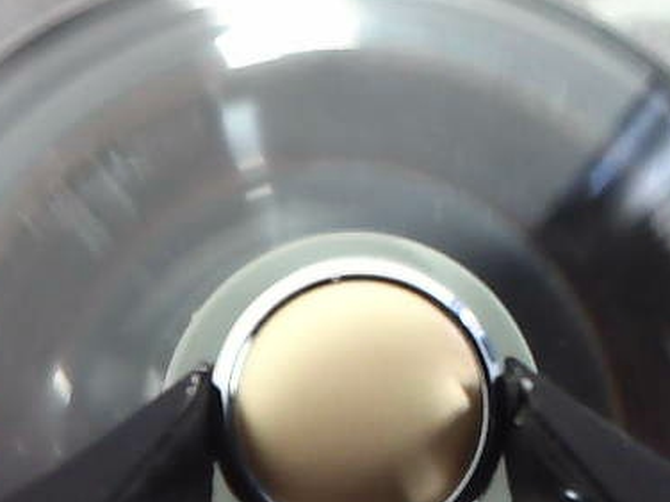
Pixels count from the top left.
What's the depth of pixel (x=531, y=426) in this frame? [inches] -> 4.3 in
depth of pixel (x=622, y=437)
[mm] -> 102 mm
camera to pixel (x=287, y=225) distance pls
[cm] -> 17.7 cm
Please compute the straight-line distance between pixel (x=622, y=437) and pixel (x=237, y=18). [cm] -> 11.2 cm
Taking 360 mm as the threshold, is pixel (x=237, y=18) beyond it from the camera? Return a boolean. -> false
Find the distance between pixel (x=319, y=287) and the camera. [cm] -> 11.9 cm
